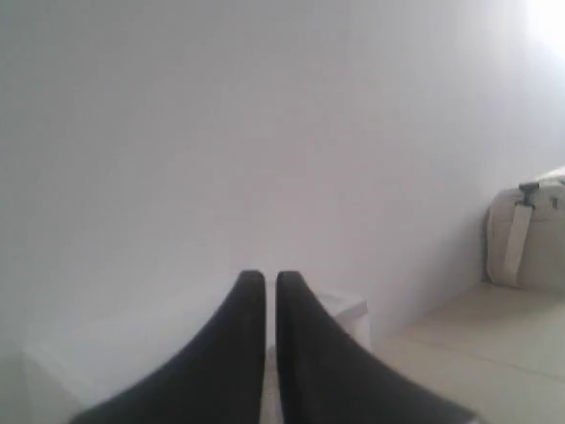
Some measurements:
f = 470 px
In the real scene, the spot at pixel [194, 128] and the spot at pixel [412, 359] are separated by 25.4 in, point to point.
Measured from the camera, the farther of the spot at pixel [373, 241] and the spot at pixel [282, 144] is the spot at pixel [373, 241].
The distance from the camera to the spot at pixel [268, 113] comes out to 30.9 in.
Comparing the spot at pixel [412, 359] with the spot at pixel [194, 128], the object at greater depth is the spot at pixel [412, 359].
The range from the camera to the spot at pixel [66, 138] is 22.5 in.
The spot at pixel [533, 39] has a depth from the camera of 57.0 in.
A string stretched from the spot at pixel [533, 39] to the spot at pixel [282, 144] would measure 42.0 in.
